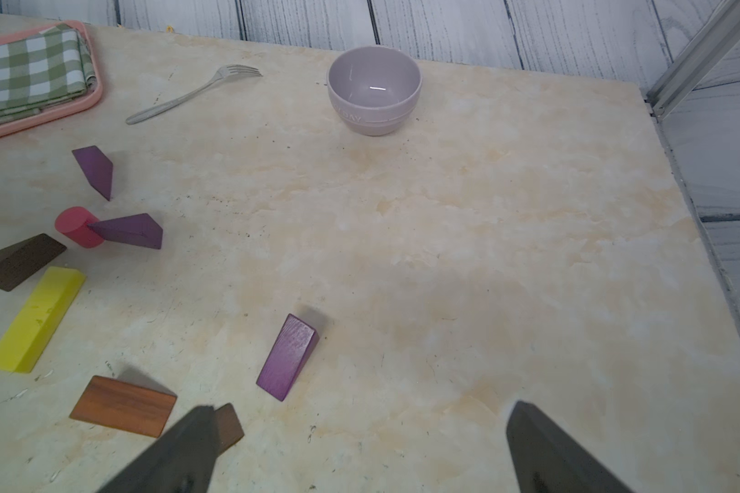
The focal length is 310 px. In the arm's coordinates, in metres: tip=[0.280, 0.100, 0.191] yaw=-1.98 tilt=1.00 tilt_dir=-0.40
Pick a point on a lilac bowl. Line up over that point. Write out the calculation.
Lilac bowl: at (373, 75)
Spot straight below the gripper: (368, 424)
Error right in the image ≈ 0.004 m
Error up in the image ≈ 0.368 m
Image right, in the arm's axes = (cos(yaw), sin(yaw)) = (cos(-1.98), sin(-1.98)) = (-0.398, -0.917)
Image up, in the arm's axes = (-sin(yaw), cos(yaw)) = (0.917, -0.398)
Move = error right × image right + error up × image up = 0.004 × (-0.398, -0.917) + 0.368 × (0.917, -0.398) = (0.336, -0.150) m
Target = tip + move = (0.280, 0.100) + (0.336, -0.150) = (0.616, -0.050) m
Length of the move = √(0.336² + (-0.150)²) = 0.368 m
Already lined up (within 0.02 m)? 0.368 ≥ 0.02, so no
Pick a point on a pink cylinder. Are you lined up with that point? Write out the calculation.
Pink cylinder: at (72, 222)
Spot straight below the gripper: (368, 424)
Error right in the image ≈ -0.295 m
Error up in the image ≈ 0.159 m
Image right, in the arm's axes = (cos(yaw), sin(yaw)) = (cos(-1.98), sin(-1.98)) = (-0.398, -0.917)
Image up, in the arm's axes = (-sin(yaw), cos(yaw)) = (0.917, -0.398)
Move = error right × image right + error up × image up = -0.295 × (-0.398, -0.917) + 0.159 × (0.917, -0.398) = (0.263, 0.207) m
Target = tip + move = (0.280, 0.100) + (0.263, 0.207) = (0.543, 0.307) m
Length of the move = √(0.263² + 0.207²) = 0.335 m
Lined up (within 0.02 m)? 0.335 ≥ 0.02, so no
